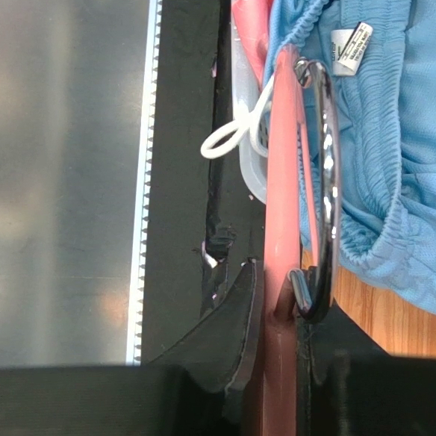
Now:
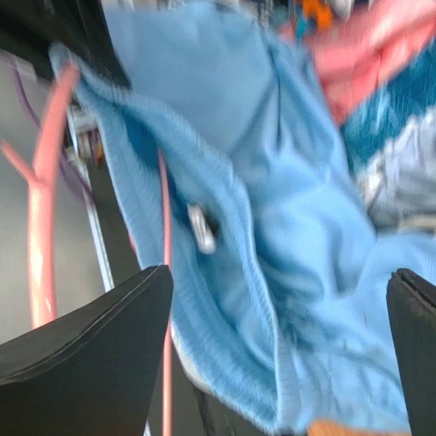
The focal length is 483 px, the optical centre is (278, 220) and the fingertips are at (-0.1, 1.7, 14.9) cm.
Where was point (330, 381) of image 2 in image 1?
[414, 246]
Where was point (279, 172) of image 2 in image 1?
out of view
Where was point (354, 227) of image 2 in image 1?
out of view
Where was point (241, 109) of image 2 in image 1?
out of view
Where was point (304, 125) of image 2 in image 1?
out of view
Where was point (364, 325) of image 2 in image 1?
out of view
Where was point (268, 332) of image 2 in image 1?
[378, 177]
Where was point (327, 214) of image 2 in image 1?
out of view
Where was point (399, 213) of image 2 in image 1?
out of view
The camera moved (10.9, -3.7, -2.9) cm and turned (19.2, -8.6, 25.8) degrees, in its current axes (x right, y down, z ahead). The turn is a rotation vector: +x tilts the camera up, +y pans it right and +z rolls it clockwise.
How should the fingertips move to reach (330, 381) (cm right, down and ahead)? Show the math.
Same point in image 1: (414, 246)
Lens distortion: small
Without the rotation = (414, 246) rotated by (-19.2, 8.6, -25.8) degrees = (541, 329)
Shift in x = 541 − 330 = 211 px
Pixels from centre = 541 − 278 = 263 px
Depth = (focal length × move right − pixels from centre × move ahead) ÷ shift = (483 × 10.9 − 263 × (-2.9)) ÷ 211 = (5264.7 − (-762.7)) ÷ 211 = 6027.4 ÷ 211 = 28.6 cm
Right of the camera = (x − centre x) × depth ÷ focal length = (330 − 278) × 28.6 ÷ 483 = 3.1 cm
Down from the camera = (y − centre y) × depth ÷ focal length = (381 − 220) × 28.6 ÷ 483 = 9.5 cm
Offset = (right, down, depth) − fingertips = (3.1, 9.5, 28.6) − (-0.1, 1.7, 14.9) = (3.2, 7.8, 13.7) cm
Between the fingers? no
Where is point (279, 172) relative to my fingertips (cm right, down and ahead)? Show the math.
Same point in image 1: out of view, so can't triangulate
Depth ≈ 36.3 cm
Right of the camera = (x − centre x) × depth ÷ focal length = (279 − 278) × 36.3 ÷ 483 = 0.1 cm
Down from the camera = (y − centre y) × depth ÷ focal length = (172 − 220) × 36.3 ÷ 483 = -3.6 cm
Offset = (right, down, depth) − fingertips = (0.1, -3.6, 36.3) − (-0.1, 1.7, 14.9) = (0.2, -5.3, 21.4) cm
Between the fingers? no
